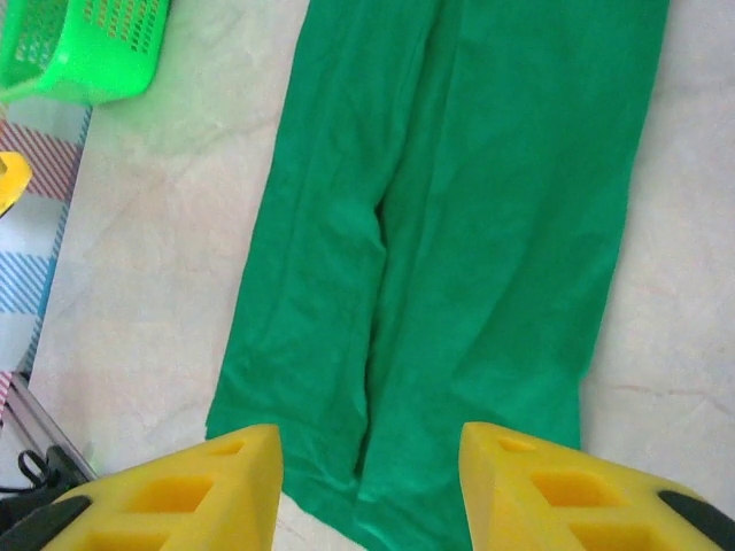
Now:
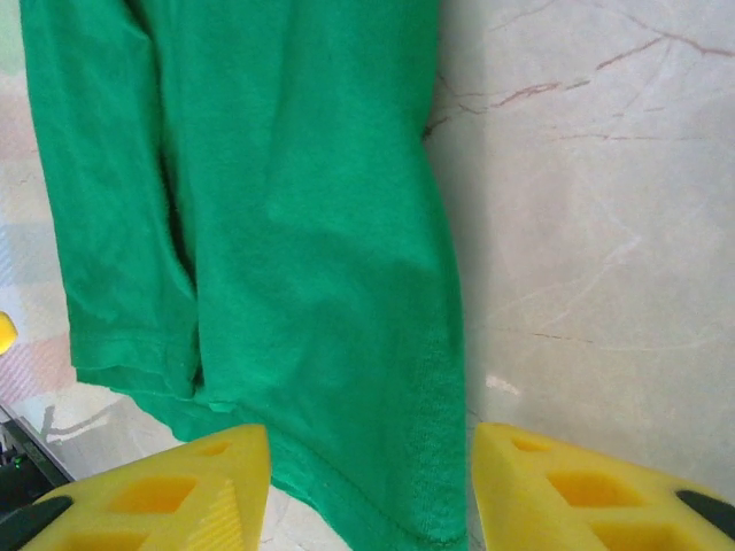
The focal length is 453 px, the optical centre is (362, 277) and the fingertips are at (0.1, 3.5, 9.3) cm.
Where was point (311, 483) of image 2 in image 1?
out of view
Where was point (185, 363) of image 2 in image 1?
[347, 459]
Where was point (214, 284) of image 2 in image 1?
[396, 416]
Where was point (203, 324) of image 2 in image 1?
[374, 438]
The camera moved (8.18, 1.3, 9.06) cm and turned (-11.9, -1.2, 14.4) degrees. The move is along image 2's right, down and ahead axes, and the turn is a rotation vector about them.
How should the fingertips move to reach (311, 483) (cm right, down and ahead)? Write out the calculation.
In image 1: out of view, so can't triangulate
Depth: about 13.8 cm
Right of the camera = (x - centre x) * depth / focal length = (311 - 362) * 13.8 / 453 = -1.6 cm
Down from the camera = (y - centre y) * depth / focal length = (483 - 277) * 13.8 / 453 = 6.3 cm
From the fingertips = (right, down, depth) - fingertips = (-1.6, 6.3, 13.8) - (0.1, 3.5, 9.3) = (-1.7, 2.8, 4.5) cm
Between the fingers? no
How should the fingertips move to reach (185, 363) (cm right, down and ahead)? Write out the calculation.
In image 1: (347, 459)
Lens distortion: small
Corrected for the turn = (347, 459) rotated by (11.9, 1.2, -14.4) degrees = (389, 355)
Shift in x = 389 - 185 = 204 px
Pixels from centre = 389 - 362 = 27 px
Depth = (focal length * move right - pixels from centre * move ahead) / shift = (453 * 8.18 - 27 * 9.06) / 204 = (3705.54 - 244.62) / 204 = 3460.92 / 204 = 17.0 cm
Right of the camera = (x - centre x) * depth / focal length = (185 - 362) * 17.0 / 453 = -6.6 cm
Down from the camera = (y - centre y) * depth / focal length = (363 - 277) * 17.0 / 453 = 3.2 cm
From the fingertips = (right, down, depth) - fingertips = (-6.6, 3.2, 17.0) - (0.1, 3.5, 9.3) = (-6.7, -0.3, 7.7) cm
Between the fingers? no
